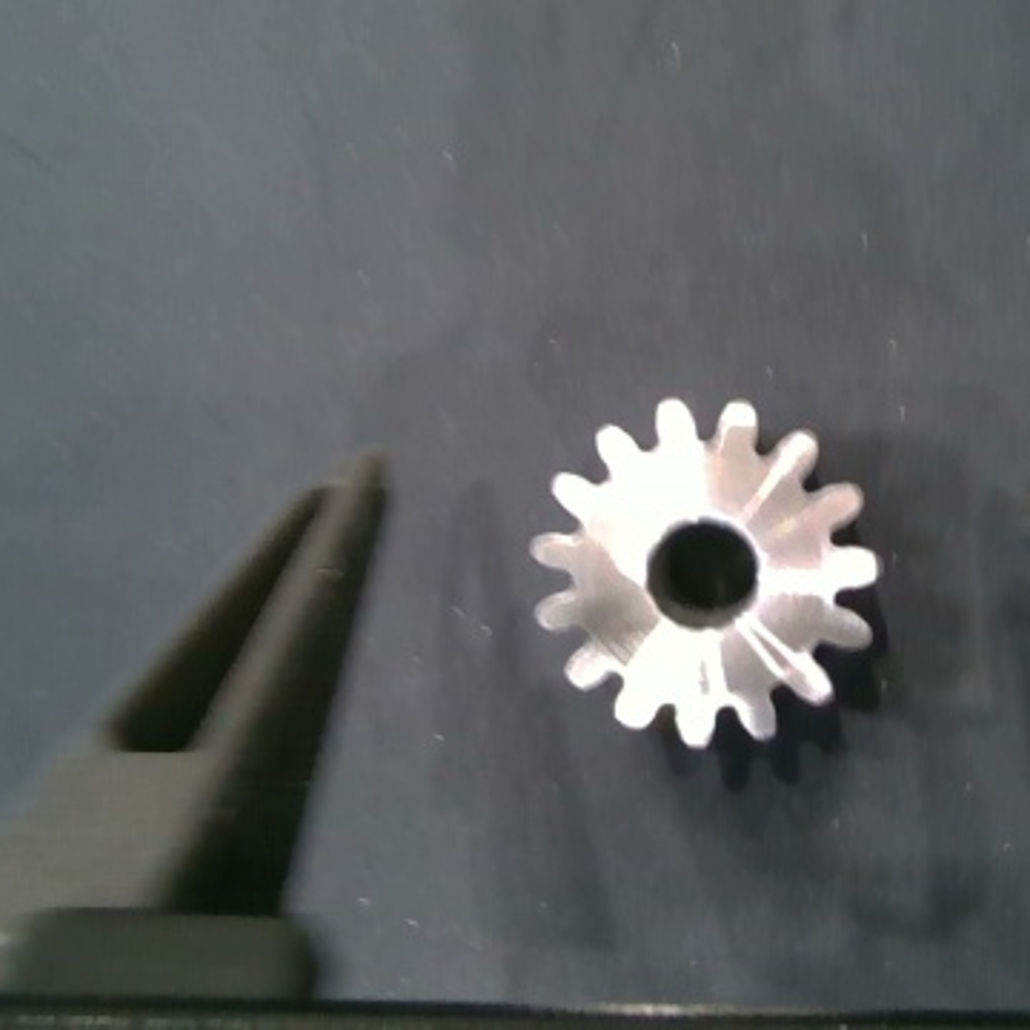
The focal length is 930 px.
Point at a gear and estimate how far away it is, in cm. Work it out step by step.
Location: (682, 585)
Edges: (549, 566), (872, 579)
Span in the image = sqrt((872 - 549)^2 + (579 - 566)^2) = 323 px
True span ≈ 4.7 cm
Distance from the camera = focal length * true span / span in the image = 930 * 4.7 / 323 = 13.5 cm
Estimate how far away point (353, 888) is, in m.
0.177
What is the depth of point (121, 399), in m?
0.181
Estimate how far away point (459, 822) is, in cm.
17.5
